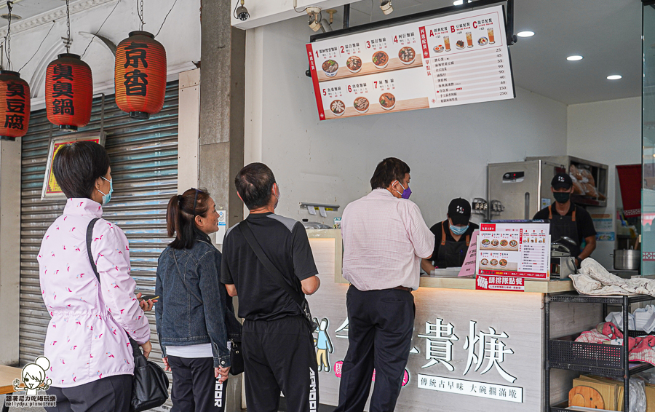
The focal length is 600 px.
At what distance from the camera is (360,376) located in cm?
372

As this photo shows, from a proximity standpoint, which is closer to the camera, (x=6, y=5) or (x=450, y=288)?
(x=450, y=288)

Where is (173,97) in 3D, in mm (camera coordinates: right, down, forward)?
(-1349, -947, 5223)

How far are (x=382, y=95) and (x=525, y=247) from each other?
1.56 meters

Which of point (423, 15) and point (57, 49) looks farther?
point (57, 49)

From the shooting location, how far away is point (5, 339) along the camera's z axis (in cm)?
652

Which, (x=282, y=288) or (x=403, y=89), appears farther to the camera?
(x=403, y=89)

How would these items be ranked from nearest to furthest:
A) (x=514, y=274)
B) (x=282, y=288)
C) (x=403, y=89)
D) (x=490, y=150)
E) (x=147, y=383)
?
1. (x=147, y=383)
2. (x=282, y=288)
3. (x=514, y=274)
4. (x=403, y=89)
5. (x=490, y=150)

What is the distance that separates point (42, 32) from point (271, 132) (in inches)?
140

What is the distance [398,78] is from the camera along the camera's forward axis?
14.2ft

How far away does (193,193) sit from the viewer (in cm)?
323

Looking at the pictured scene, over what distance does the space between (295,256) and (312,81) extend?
2.39 meters

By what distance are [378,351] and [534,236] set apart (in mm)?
1149

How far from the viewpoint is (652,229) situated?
462 cm

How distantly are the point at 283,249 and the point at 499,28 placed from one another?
2.13 meters

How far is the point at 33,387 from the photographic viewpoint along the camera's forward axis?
2574 mm

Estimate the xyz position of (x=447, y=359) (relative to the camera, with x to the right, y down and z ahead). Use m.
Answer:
(0.76, 0.96, 3.74)

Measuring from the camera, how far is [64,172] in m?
2.34

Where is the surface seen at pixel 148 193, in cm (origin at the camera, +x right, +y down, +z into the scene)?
(-162, -11, 539)

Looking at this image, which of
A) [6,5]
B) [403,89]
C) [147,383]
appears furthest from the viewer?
[6,5]

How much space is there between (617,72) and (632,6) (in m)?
2.17

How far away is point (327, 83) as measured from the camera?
4.59 metres

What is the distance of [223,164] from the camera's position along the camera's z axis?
15.3 ft
